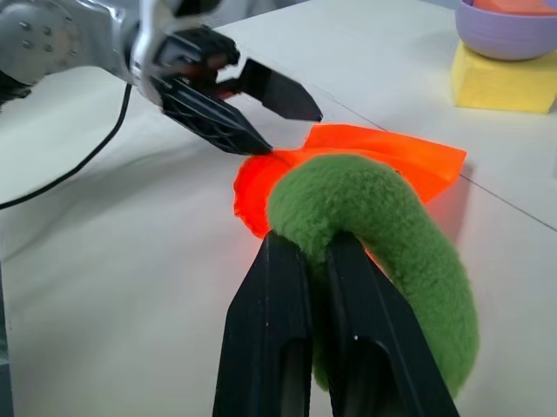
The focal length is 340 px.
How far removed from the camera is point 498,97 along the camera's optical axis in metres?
0.393

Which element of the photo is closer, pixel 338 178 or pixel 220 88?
pixel 338 178

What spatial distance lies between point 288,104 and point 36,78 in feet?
0.575

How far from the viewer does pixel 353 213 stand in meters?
0.082

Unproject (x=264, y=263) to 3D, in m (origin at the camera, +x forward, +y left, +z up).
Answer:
(0.073, 0.002, -0.012)

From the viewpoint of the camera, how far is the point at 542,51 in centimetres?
36.0

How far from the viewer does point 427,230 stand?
9.0 centimetres

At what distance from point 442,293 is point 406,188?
29mm

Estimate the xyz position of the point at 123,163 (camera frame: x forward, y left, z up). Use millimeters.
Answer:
(363, 160, 47)

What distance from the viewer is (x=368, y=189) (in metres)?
0.083

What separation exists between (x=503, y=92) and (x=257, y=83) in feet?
1.019

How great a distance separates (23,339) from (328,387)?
266 mm

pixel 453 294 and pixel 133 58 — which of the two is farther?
pixel 133 58

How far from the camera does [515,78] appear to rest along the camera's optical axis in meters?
0.377

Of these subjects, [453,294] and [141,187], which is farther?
[141,187]

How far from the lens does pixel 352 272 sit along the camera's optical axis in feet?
0.230

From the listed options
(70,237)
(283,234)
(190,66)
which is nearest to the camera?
(283,234)

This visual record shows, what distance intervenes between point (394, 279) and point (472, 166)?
0.297 m

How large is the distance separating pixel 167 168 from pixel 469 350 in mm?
321

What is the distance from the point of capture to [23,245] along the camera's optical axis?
0.987 feet

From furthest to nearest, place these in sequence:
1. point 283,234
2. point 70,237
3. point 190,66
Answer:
point 70,237 > point 190,66 > point 283,234

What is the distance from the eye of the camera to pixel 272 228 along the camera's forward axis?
8.4cm

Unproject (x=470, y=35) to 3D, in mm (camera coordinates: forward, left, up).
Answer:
(371, -214, 189)
